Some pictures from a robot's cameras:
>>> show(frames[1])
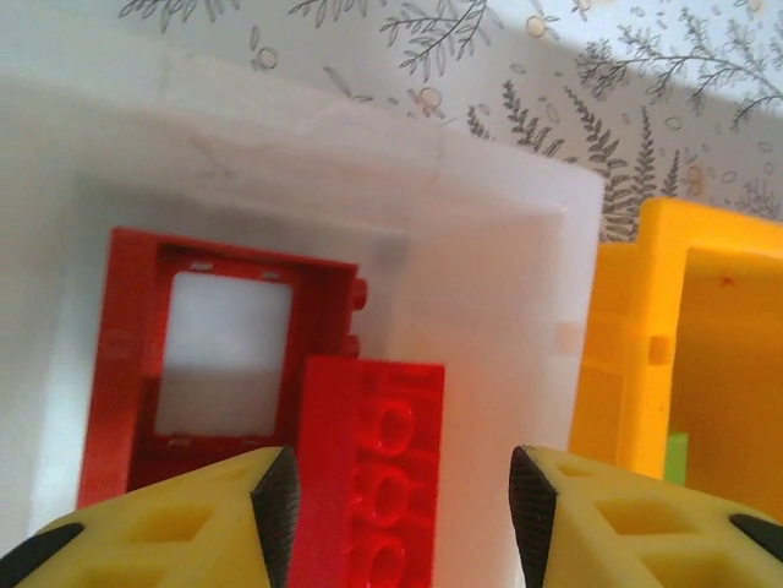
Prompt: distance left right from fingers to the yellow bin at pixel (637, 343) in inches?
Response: 2.1 inches to the right.

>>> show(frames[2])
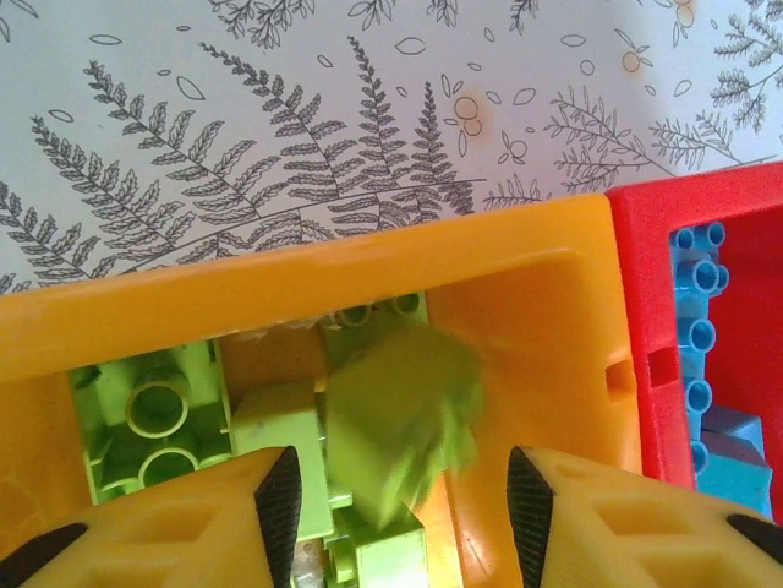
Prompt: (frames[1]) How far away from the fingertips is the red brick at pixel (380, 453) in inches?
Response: 0.6 inches.

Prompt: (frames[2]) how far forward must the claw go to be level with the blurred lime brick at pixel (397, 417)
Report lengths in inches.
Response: 0.8 inches.

